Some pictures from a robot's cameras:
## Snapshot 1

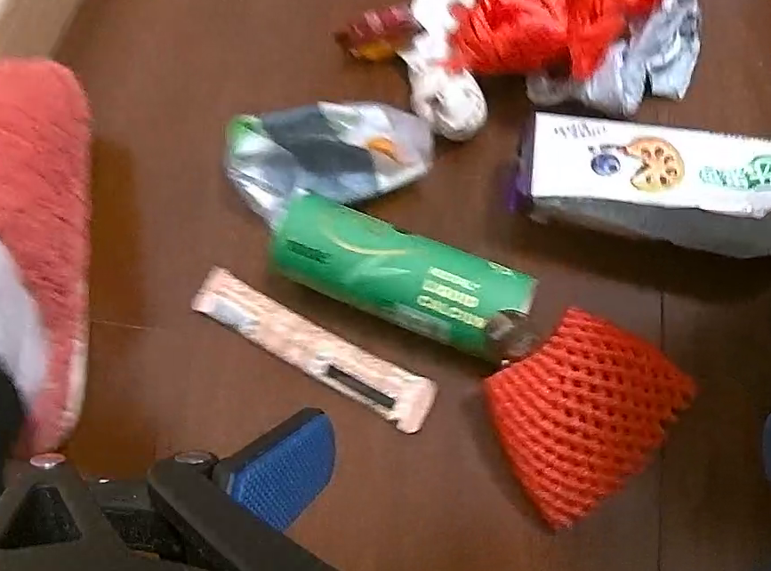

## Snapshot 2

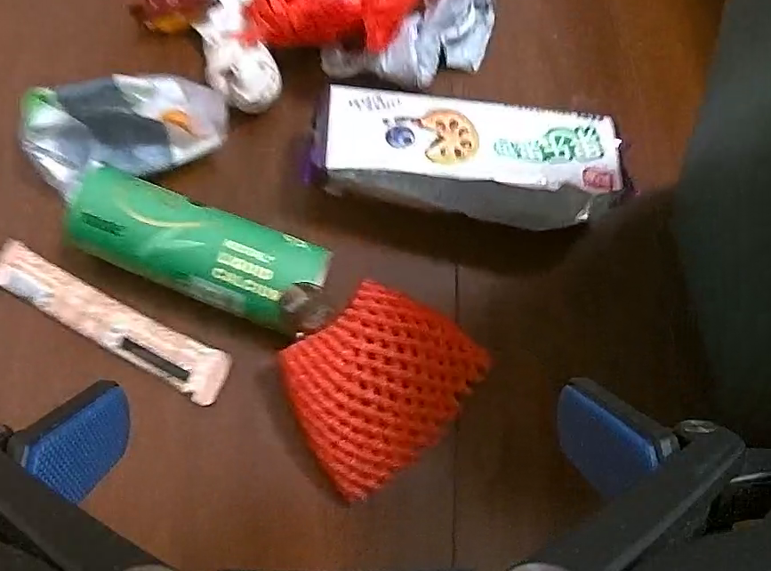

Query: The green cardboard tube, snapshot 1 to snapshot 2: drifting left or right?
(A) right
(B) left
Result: (B)
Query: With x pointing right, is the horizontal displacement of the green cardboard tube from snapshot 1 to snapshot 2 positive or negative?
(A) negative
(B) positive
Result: (A)
